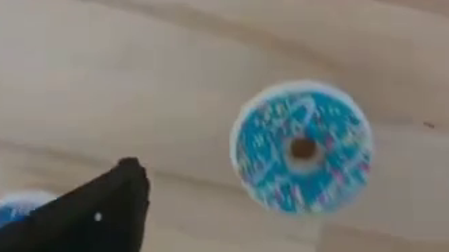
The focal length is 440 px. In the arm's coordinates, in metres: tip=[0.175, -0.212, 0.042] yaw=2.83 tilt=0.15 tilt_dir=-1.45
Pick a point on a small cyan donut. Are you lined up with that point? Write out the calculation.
Small cyan donut: at (301, 151)
Where the gripper would land: (303, 131)
Error right in the picture: about 0.000 m
Error up in the picture: about -0.006 m
Picture right, in the arm's axes = (cos(yaw), sin(yaw)) = (cos(2.83), sin(2.83)) = (-0.952, 0.307)
Picture up, in the arm's axes = (-sin(yaw), cos(yaw)) = (-0.307, -0.952)
Move = error right * picture right + error up * picture up = 0.000 * (-0.952, 0.307) + (-0.006) * (-0.307, -0.952) = (0.002, 0.006) m
New position = tip + move = (0.175, -0.212) + (0.002, 0.006) = (0.177, -0.206) m
Length of the move = sqrt(0.002^2 + 0.006^2) = 0.006 m
Lined up (within 0.02 m)? 0.006 < 0.02, so yes
